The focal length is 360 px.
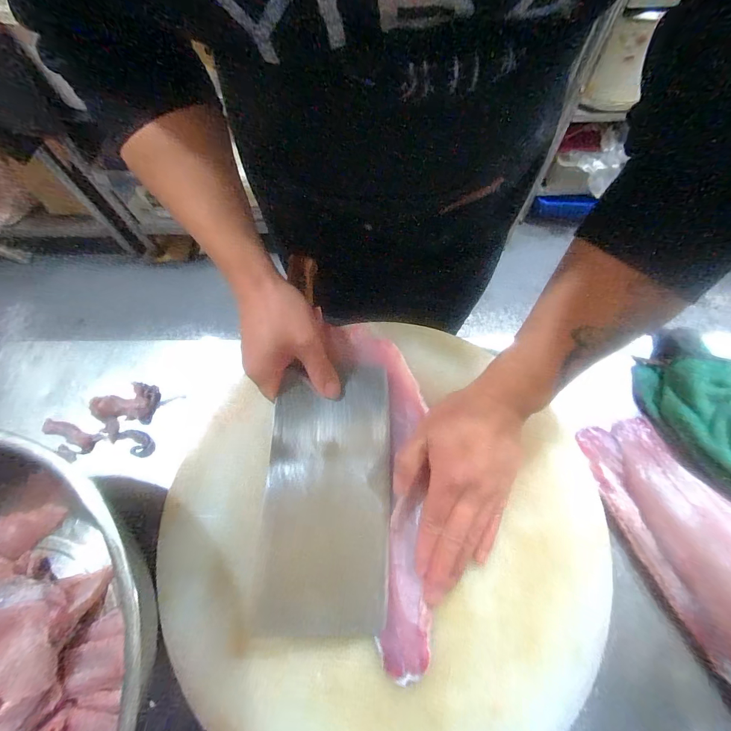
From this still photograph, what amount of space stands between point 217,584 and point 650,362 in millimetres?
505

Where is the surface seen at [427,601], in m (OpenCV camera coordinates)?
(0.051, 0.195, 0.301)

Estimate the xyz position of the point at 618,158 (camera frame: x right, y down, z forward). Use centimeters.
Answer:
(80.8, -66.4, 116.2)

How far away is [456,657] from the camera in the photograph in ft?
0.983

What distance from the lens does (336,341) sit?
0.397 meters

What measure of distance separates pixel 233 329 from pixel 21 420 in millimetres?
975

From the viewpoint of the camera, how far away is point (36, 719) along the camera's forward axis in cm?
29.9

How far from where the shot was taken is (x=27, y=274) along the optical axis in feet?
4.544

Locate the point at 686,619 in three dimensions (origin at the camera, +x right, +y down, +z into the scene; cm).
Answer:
(27.7, 22.0, 31.3)

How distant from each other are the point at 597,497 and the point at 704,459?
0.119 metres

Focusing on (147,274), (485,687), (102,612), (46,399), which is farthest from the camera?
(147,274)

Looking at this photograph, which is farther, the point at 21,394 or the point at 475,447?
the point at 21,394

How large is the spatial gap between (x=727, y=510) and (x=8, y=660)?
2.062 ft

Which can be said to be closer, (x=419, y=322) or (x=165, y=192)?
(x=165, y=192)

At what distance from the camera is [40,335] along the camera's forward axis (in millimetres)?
1376

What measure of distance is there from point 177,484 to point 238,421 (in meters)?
0.082

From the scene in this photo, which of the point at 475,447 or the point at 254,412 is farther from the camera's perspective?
the point at 254,412

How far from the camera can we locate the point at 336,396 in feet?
1.161

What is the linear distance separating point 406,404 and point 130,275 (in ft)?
4.833

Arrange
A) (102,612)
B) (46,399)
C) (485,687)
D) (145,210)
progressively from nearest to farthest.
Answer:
(485,687) < (102,612) < (46,399) < (145,210)

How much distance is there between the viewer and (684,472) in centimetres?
35.2

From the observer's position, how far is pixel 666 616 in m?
0.322

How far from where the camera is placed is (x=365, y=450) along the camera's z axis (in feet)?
1.126
